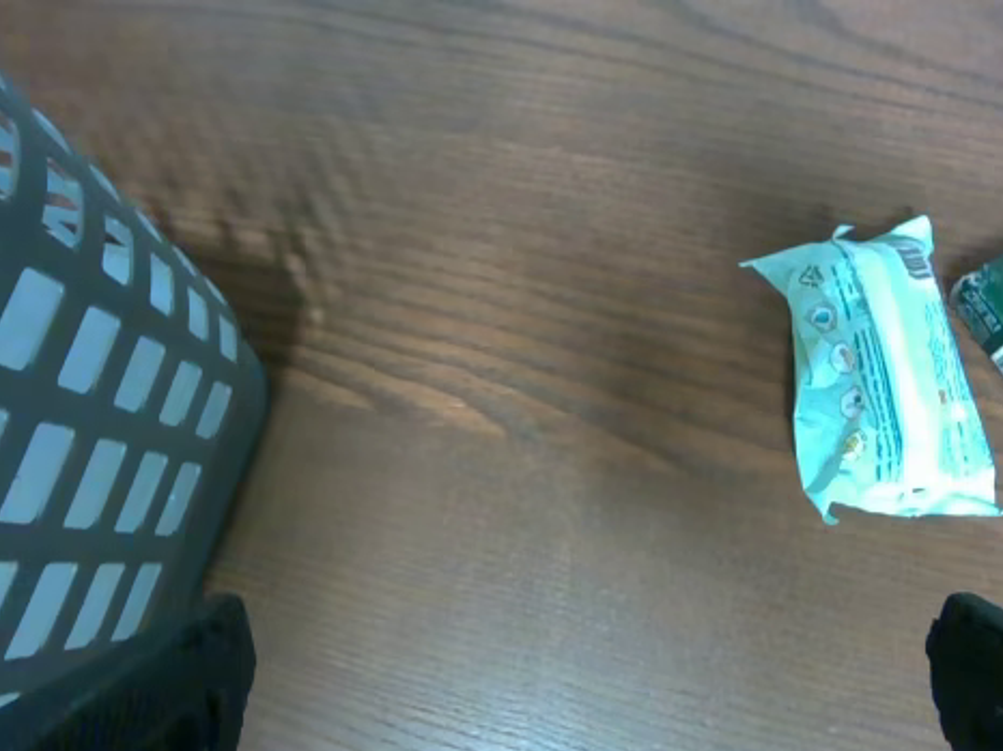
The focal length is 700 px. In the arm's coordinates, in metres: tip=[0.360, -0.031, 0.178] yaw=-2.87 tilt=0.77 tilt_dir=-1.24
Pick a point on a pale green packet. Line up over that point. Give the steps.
Pale green packet: pixel (894, 459)
Where the gripper would land: (612, 622)
Offset right in the image ≈ 0.101 m
Offset up in the image ≈ 0.056 m
Image right, in the arm's axes = (cos(yaw), sin(yaw)) = (cos(-2.87), sin(-2.87)) = (-0.963, -0.268)
Image up, in the arm's axes = (-sin(yaw), cos(yaw)) = (0.268, -0.963)
Move = offset right · image right + offset up · image up = 0.101 · (-0.963, -0.268) + 0.056 · (0.268, -0.963) = (-0.082, -0.081) m
Target = tip + move = (0.360, -0.031) + (-0.082, -0.081) = (0.278, -0.112) m
Distance to move = √((-0.082)² + (-0.081)²) = 0.115 m
Lined up before moving (within 0.02 m)? 0.115 ≥ 0.02, so no
